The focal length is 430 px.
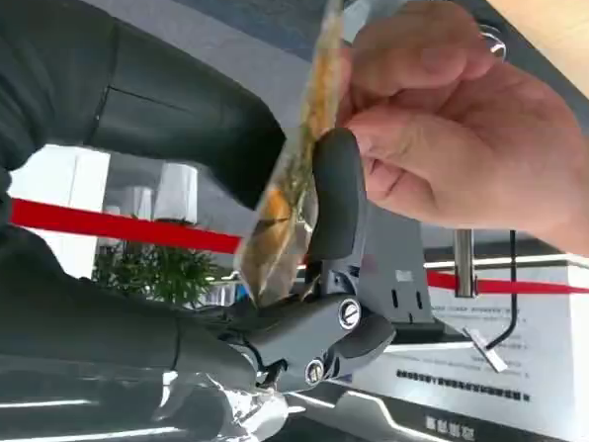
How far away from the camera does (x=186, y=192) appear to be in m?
2.978

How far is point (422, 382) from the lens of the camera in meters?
5.879

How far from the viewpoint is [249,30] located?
1548mm

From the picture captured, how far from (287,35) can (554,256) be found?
4.687m

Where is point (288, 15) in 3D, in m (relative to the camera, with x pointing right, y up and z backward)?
(-0.021, 0.701, -1.461)

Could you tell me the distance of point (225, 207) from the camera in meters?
3.905

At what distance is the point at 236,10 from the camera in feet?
4.726

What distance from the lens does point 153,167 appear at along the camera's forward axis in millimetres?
3164

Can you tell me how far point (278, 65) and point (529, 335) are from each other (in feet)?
15.395

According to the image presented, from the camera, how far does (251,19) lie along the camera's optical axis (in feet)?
4.865

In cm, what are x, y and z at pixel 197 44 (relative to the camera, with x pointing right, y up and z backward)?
(-36.9, 66.9, -163.8)

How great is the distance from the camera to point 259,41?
160.8 cm

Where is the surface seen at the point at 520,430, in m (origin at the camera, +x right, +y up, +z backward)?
(2.573, -2.389, -4.738)

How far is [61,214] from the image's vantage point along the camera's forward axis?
28.98 inches
